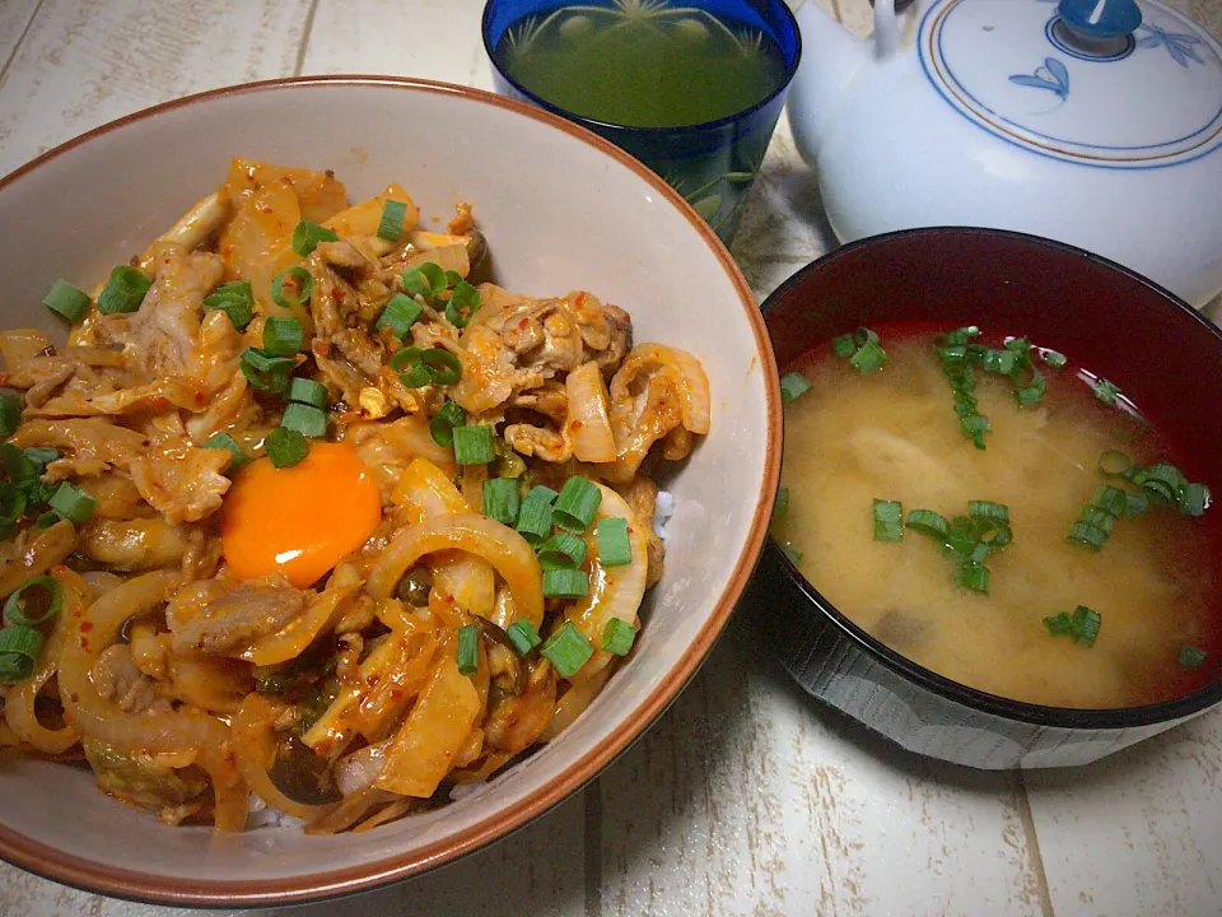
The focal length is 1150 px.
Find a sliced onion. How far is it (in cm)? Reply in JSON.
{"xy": [472, 543], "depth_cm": 25.8}
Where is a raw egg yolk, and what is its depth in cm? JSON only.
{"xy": [299, 515], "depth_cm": 27.5}
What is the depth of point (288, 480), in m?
0.281
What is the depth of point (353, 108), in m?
0.317
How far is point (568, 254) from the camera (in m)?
0.325
